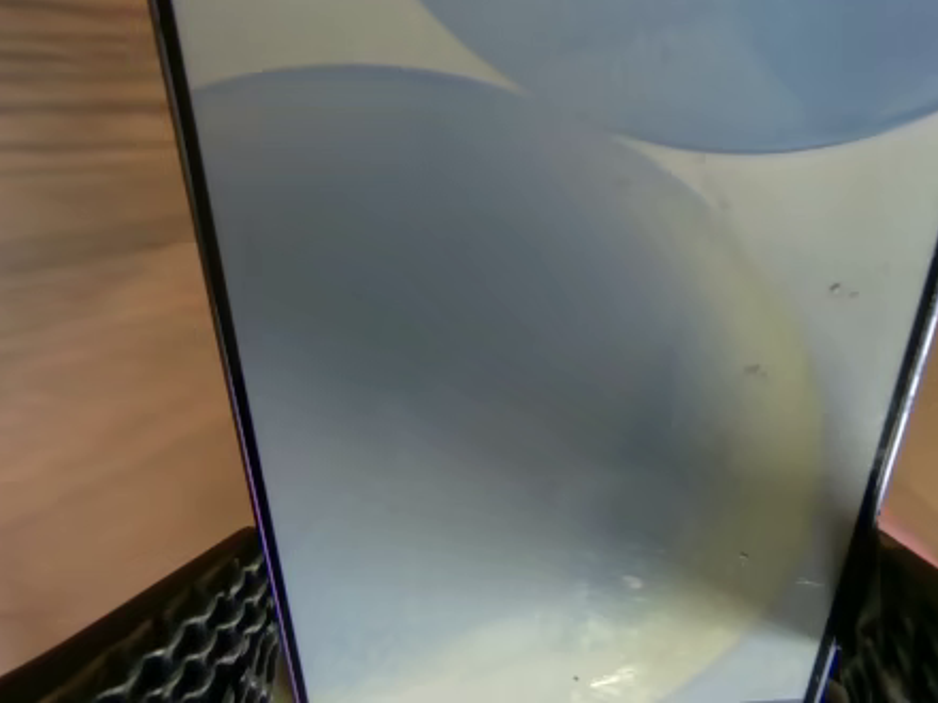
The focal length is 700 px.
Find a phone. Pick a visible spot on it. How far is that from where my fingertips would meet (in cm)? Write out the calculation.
Where the fingertips would meet: pixel (530, 566), depth ~ 9.5 cm
Phone: pixel (585, 160), depth ~ 6.5 cm
Ahead = object depth - fingertip depth = 6.5 - 9.5 = -3.0 cm
Right of the fingertips ~ 0.5 cm
Down from the fingertips ~ -4.9 cm
Distance = sqrt(ahead**2 + right**2 + down**2) = sqrt((-3.0)**2 + 0.5**2 + (-4.9)**2) = 5.8 cm
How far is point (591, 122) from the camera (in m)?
0.06
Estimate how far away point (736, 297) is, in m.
0.07
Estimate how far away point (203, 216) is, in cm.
6.8
